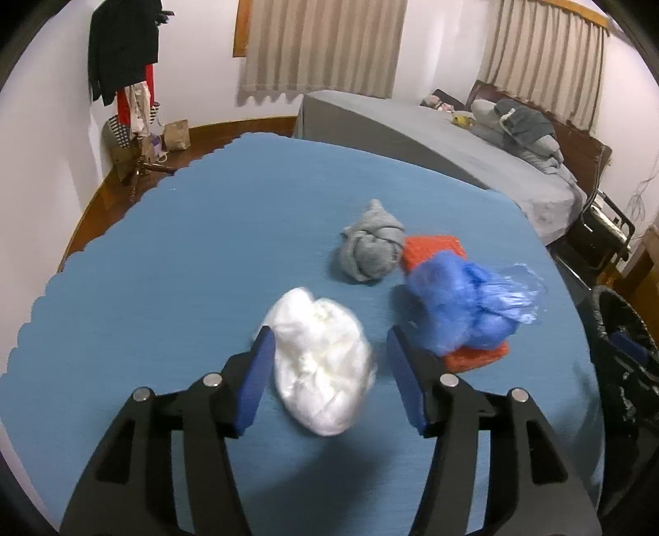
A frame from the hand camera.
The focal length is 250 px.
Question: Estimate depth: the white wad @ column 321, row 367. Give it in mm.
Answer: Approx. 116 millimetres.

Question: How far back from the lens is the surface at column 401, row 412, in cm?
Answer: Approx. 13.0 centimetres.

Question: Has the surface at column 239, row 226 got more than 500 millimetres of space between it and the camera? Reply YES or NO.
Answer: NO.

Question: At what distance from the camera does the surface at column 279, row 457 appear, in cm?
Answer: Approx. 10.5 centimetres.

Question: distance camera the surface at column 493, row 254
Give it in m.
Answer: Approx. 0.261 metres.

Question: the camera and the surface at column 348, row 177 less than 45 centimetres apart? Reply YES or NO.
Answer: YES.

